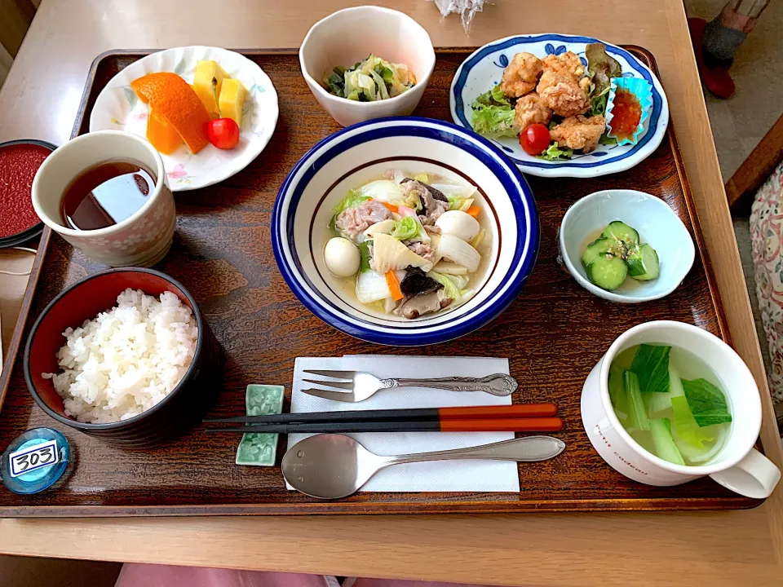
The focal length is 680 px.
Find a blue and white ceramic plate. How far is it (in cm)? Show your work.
Location: (371, 163)
Edge pixels: (273, 222), (537, 224)
Size in pixels = sqrt((537 - 273)^2 + (224 - 222)^2) = 264 px
Actual size ≈ 18.8 cm
Depth = focal length * actual size / size in pixels = 680 * 18.8 / 264 = 48.4 cm
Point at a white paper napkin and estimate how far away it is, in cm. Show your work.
Location: (417, 439)
Edge pixels: (294, 364), (516, 467)
Size in pixels = sqrt((516 - 294)^2 + (467 - 364)^2) = 245 px
Actual size ≈ 15.7 cm
Depth = focal length * actual size / size in pixels = 680 * 15.7 / 245 = 43.6 cm
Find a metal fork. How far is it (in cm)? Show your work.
Location: (374, 384)
Edge pixels: (303, 390), (516, 384)
Size in pixels = sqrt((516 - 303)^2 + (390 - 384)^2) = 213 px
Actual size ≈ 14.2 cm
Depth = focal length * actual size / size in pixels = 680 * 14.2 / 213 = 45.3 cm
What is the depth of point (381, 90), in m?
0.54
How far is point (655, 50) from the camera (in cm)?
61.6
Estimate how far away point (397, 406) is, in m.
0.45
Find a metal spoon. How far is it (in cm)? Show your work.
Location: (358, 463)
Edge pixels: (282, 468), (564, 446)
Size in pixels = sqrt((564 - 282)^2 + (468 - 446)^2) = 283 px
Actual size ≈ 17.6 cm
Depth = focal length * actual size / size in pixels = 680 * 17.6 / 283 = 42.3 cm
